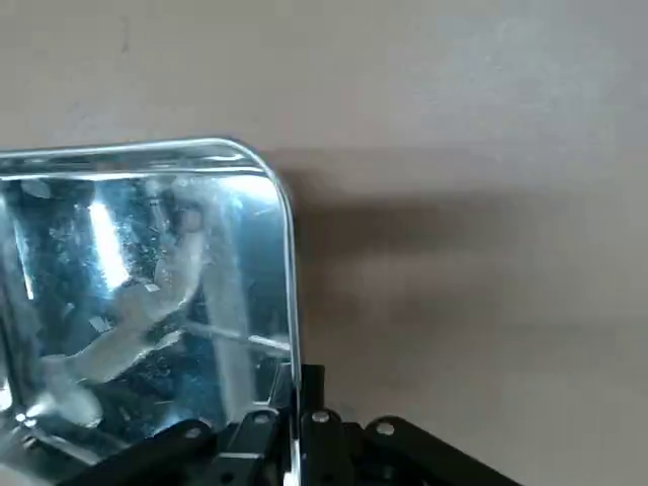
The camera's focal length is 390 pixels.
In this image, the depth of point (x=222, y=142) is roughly 13.0 cm.
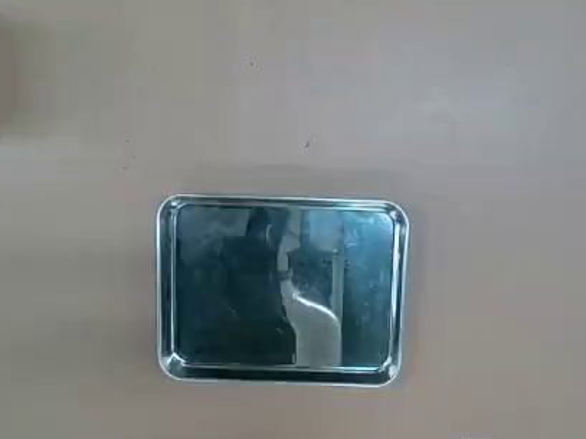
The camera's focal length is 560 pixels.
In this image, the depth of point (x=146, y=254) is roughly 62.2 cm.
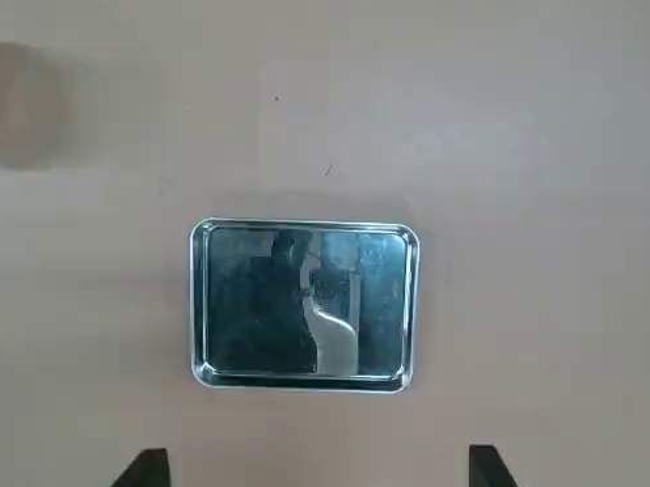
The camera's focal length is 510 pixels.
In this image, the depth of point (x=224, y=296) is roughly 61.0 cm.
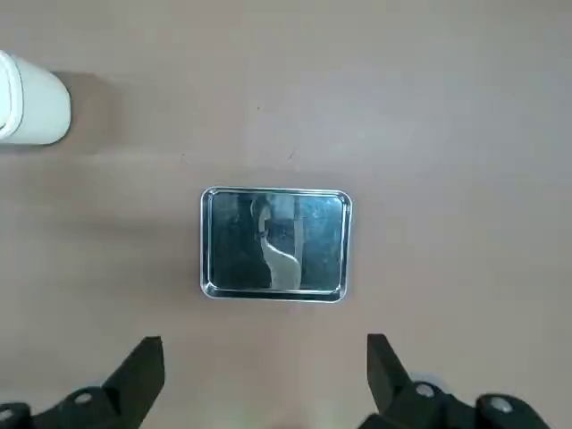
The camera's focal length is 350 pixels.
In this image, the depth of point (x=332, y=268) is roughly 63.3 cm.
